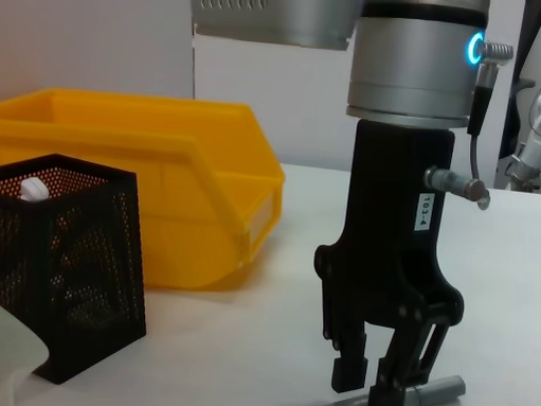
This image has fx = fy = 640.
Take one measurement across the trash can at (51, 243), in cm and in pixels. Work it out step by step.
Real size ≈ 14.2 cm
Edges: (46, 157), (60, 383)
Size in the image = √((60 − 46)² + (383 − 157)²) = 226 px
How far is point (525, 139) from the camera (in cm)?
235.0
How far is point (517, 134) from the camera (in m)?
2.31
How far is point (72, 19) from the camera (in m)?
0.60
